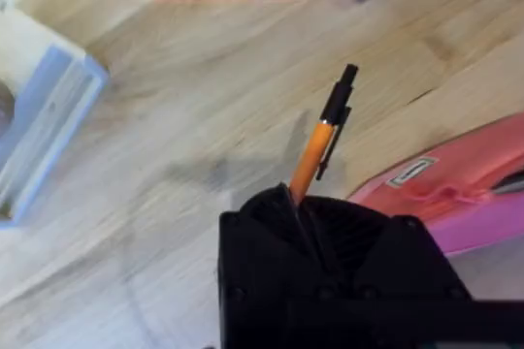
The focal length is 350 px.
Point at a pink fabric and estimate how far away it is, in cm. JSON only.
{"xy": [472, 217], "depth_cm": 23.8}
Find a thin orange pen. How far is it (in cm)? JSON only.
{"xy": [325, 136], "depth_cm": 19.0}
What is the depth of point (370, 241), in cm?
15.3
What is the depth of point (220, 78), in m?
0.356
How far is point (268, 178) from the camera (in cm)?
34.1
